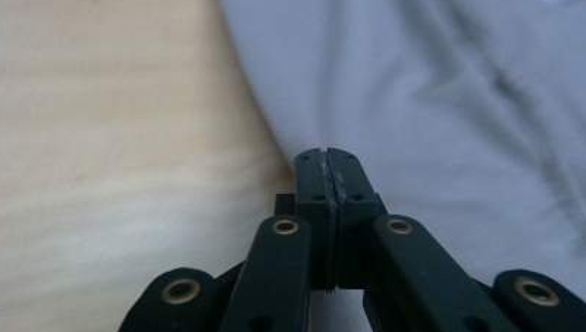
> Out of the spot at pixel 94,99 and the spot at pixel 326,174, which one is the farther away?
spot at pixel 94,99
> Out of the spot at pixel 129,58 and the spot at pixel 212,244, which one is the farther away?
spot at pixel 129,58
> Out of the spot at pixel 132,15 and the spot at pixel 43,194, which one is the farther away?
spot at pixel 132,15
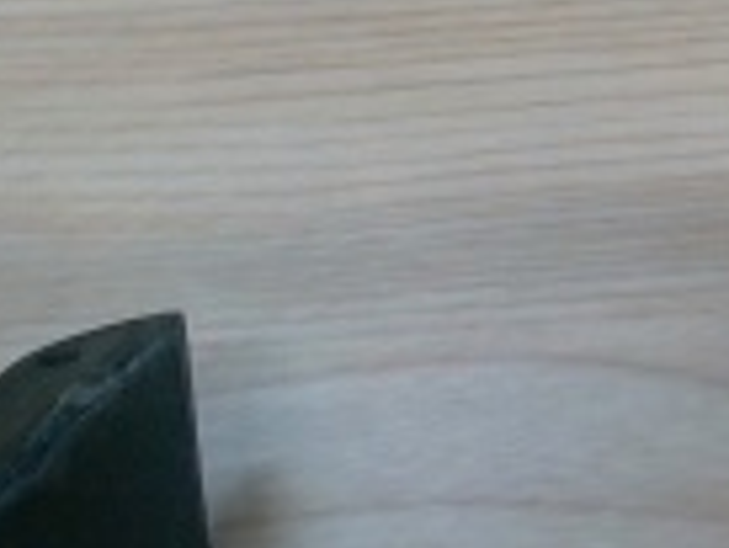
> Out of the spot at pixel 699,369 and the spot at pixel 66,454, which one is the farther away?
spot at pixel 699,369
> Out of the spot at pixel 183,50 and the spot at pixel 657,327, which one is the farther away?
spot at pixel 183,50
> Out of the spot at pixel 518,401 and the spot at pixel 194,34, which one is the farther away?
spot at pixel 194,34
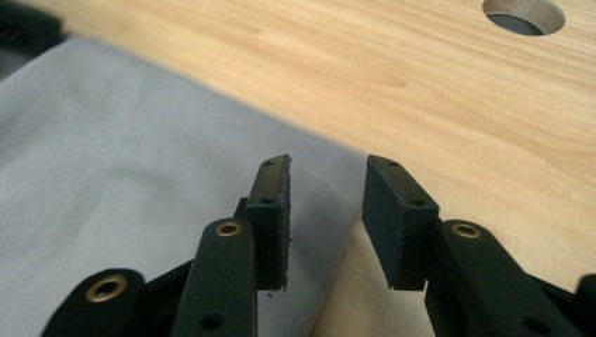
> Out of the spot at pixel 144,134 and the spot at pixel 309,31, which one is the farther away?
spot at pixel 309,31
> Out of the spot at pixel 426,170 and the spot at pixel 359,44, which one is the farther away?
spot at pixel 359,44
